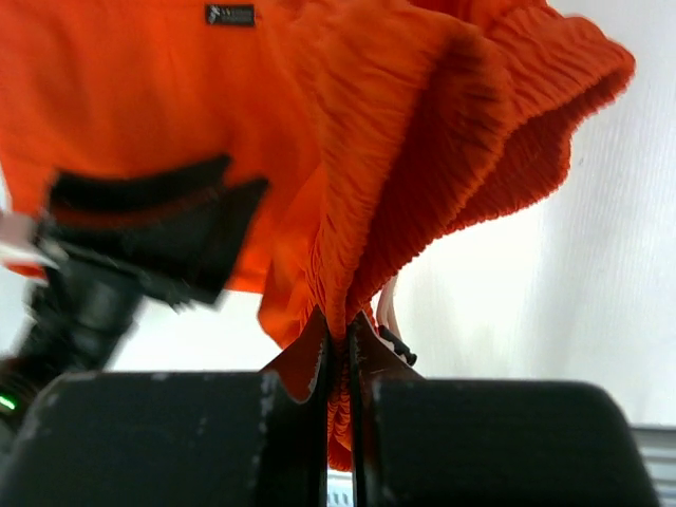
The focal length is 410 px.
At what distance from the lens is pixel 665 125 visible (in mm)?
306

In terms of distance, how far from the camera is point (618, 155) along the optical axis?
1.048 ft

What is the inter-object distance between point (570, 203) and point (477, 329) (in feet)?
0.499

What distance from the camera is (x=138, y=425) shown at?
0.034 m

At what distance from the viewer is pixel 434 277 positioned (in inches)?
15.36

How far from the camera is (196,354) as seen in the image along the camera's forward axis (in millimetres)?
482

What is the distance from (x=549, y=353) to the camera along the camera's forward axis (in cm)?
41.0

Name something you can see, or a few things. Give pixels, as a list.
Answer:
- white drawstring (387, 306)

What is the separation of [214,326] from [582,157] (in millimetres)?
408

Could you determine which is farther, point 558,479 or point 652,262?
point 652,262

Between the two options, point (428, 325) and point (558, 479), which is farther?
point (428, 325)

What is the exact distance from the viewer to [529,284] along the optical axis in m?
0.379

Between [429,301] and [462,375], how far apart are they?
0.106 meters

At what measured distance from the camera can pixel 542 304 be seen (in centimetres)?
38.6

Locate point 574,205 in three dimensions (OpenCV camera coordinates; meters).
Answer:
(0.201, -0.036, 0.342)

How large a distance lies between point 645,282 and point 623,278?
22 mm

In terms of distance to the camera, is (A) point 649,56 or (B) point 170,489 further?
(A) point 649,56

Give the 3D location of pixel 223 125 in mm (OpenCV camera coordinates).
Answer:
(-89, -89, 290)
